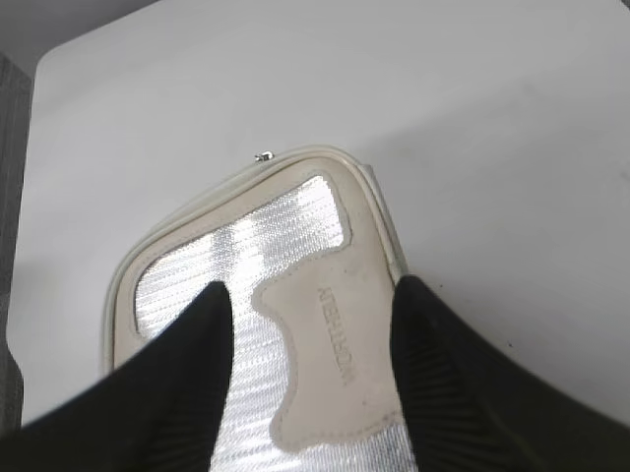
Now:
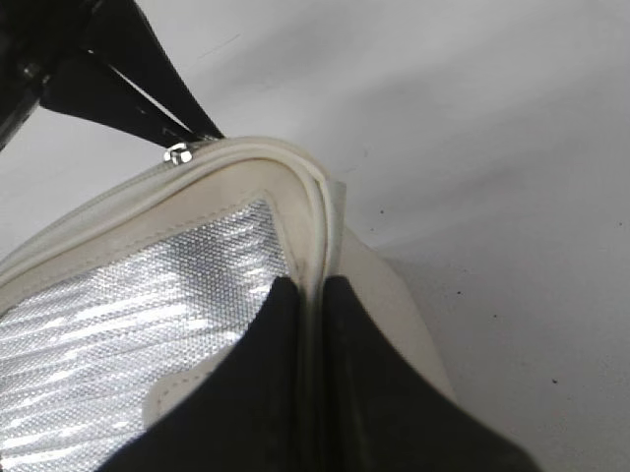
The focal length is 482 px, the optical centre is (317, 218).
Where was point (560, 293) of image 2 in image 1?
[512, 277]
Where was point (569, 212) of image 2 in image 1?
[516, 222]
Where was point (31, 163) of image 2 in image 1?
[93, 198]
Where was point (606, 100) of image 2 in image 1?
[538, 146]
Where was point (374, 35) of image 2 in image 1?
[372, 102]
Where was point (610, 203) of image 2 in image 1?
[544, 214]
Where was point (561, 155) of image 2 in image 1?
[509, 183]
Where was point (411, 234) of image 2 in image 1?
[404, 240]
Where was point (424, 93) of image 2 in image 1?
[410, 142]
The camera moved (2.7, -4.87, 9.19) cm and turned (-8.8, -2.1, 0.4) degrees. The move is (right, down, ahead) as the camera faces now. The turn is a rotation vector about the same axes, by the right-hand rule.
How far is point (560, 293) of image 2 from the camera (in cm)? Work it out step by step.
Same point in image 1: (512, 277)
Lens distortion: small
Without the rotation = (512, 277) rotated by (8.8, 2.1, -0.4) degrees = (532, 202)
Shift in y = 202 − 293 = -91 px
Pixels from centre = 202 − 218 = -16 px
Depth = (focal length × move down − pixels from centre × move ahead) ÷ shift = (482 × (-4.87) − (-16) × 9.19) ÷ (-91) = (-2347.34 − (-147.04)) ÷ (-91) = -2200.3 ÷ (-91) = 24.2 cm
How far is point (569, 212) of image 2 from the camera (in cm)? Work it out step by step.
Same point in image 1: (516, 222)
Lens distortion: small
Without the rotation = (516, 222) rotated by (8.8, 2.1, -0.4) degrees = (539, 145)
Shift in y = 145 − 212 = -67 px
Pixels from centre = 145 − 218 = -73 px
Depth = (focal length × move down − pixels from centre × move ahead) ÷ shift = (482 × (-4.87) − (-73) × 9.19) ÷ (-67) = (-2347.34 − (-670.87)) ÷ (-67) = -1676.47 ÷ (-67) = 25.0 cm
